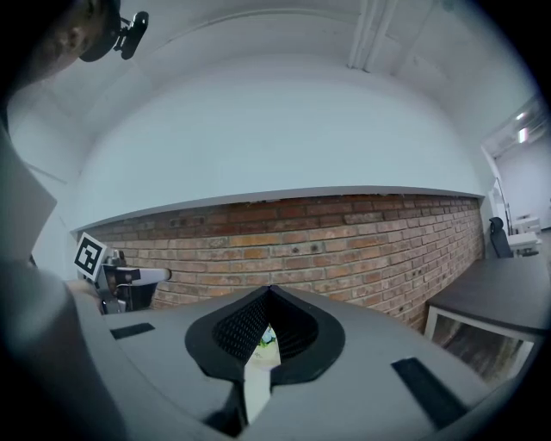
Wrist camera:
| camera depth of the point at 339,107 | 556 mm |
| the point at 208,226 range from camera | 608 mm |
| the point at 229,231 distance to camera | 598 mm |
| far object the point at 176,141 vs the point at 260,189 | the point at 176,141 |
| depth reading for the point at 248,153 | 508 mm |
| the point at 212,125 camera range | 560 mm |
